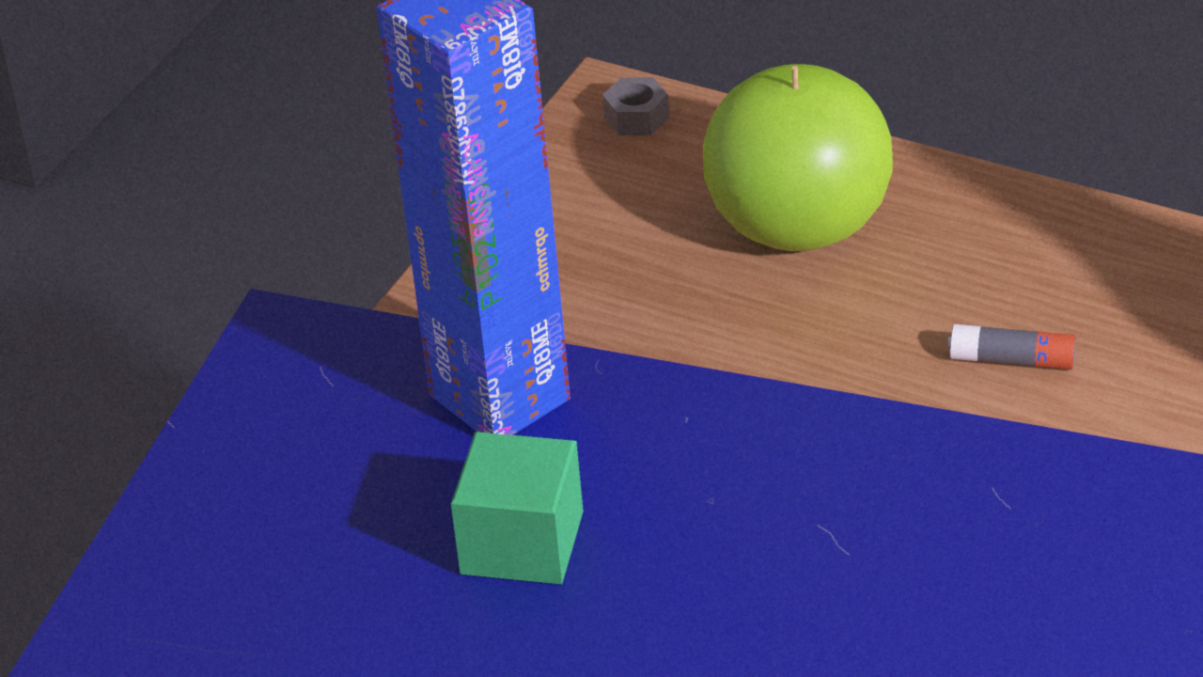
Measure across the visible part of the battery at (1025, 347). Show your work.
True size: about 5.1 cm
Edges: (948, 341), (1074, 352)
Apparent size = sqrt((1074 - 948)^2 + (352 - 341)^2) = 126 px
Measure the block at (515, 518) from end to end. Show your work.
True size: about 5.4 cm
Edges: (510, 578), (523, 437)
Apparent size = sqrt((523 - 510)^2 + (578 - 437)^2) = 142 px
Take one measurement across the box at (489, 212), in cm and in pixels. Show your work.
True size: about 5.8 cm
Edges: (406, 221), (551, 207)
Apparent size = sqrt((551 - 406)^2 + (221 - 207)^2) = 146 px
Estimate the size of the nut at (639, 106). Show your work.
True size: about 2.9 cm
Edges: (603, 106), (668, 106)
Apparent size = 668 - 603 = 65 px
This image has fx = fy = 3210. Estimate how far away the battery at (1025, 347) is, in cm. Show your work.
Depth = focal length * true size / apparent size = 3210 * 5.1 / 126 = 129.9 cm
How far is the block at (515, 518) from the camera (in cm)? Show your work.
Depth = focal length * true size / apparent size = 3210 * 5.4 / 142 = 122.1 cm
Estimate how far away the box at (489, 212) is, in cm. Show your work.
Depth = focal length * true size / apparent size = 3210 * 5.8 / 146 = 127.5 cm
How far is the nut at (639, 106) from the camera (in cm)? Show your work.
Depth = focal length * true size / apparent size = 3210 * 2.9 / 65 = 143.2 cm
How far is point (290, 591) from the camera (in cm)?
123.7
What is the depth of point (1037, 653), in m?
1.188
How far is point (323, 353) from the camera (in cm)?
134.1
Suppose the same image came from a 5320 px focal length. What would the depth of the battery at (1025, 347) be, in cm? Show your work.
Depth = focal length * true size / apparent size = 5320 * 5.1 / 126 = 215.3 cm
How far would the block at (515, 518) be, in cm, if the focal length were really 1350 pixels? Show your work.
Depth = focal length * true size / apparent size = 1350 * 5.4 / 142 = 51.3 cm
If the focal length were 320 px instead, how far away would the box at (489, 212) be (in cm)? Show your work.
Depth = focal length * true size / apparent size = 320 * 5.8 / 146 = 12.7 cm
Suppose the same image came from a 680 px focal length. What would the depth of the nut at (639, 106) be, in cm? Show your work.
Depth = focal length * true size / apparent size = 680 * 2.9 / 65 = 30.3 cm
